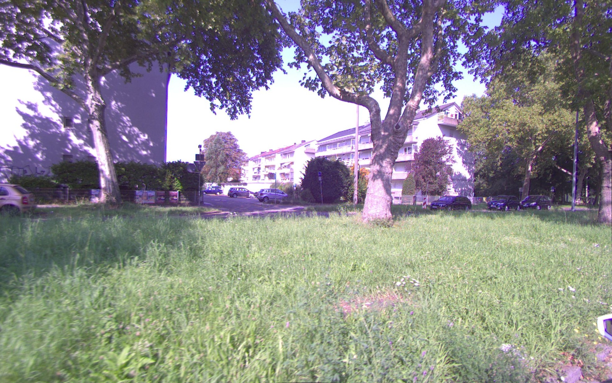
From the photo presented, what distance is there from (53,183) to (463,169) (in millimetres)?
53386

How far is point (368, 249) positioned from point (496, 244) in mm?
2768

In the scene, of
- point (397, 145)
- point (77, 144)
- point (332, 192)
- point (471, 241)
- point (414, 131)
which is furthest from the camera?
point (414, 131)

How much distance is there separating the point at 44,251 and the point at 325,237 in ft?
15.2

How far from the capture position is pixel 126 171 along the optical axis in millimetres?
21503

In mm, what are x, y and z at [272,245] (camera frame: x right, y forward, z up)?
(-641, 5575, -886)

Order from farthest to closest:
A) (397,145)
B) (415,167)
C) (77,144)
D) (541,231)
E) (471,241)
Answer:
(415,167) → (77,144) → (397,145) → (541,231) → (471,241)

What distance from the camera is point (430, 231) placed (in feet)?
26.1

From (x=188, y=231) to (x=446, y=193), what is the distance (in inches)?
1999

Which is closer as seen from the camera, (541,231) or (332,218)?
(541,231)

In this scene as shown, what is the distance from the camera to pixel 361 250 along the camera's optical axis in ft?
17.8

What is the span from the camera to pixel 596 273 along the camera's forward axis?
15.3 feet

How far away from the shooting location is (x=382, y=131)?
9.55 m

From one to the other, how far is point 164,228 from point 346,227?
14.4ft

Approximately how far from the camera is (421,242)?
5572 millimetres

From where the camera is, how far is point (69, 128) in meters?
23.9

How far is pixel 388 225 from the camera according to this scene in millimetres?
8845

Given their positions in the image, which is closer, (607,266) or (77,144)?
(607,266)

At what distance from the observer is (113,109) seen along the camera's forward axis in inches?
994

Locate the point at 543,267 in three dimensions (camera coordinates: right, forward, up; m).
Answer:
(3.55, 4.72, -1.06)

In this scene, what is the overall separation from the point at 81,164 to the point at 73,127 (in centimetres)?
591

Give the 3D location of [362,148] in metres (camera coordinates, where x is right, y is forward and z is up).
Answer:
(10.18, 59.00, 8.18)
